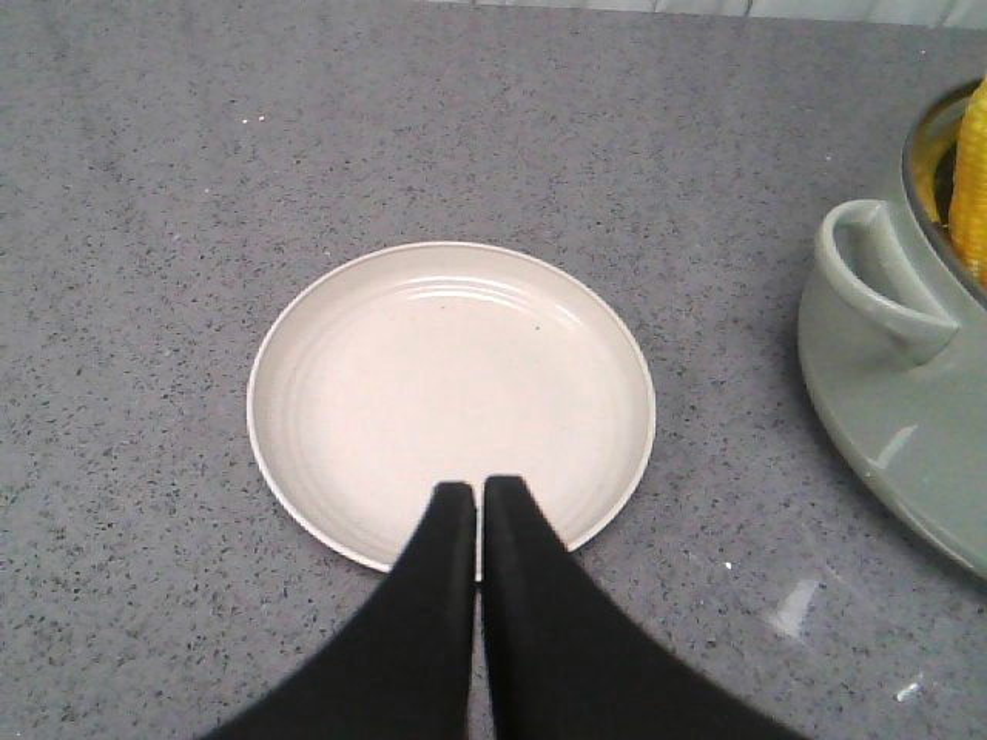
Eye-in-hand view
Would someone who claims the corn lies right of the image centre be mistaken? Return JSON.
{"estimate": "no"}
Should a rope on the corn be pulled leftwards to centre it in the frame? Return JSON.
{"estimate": "yes"}
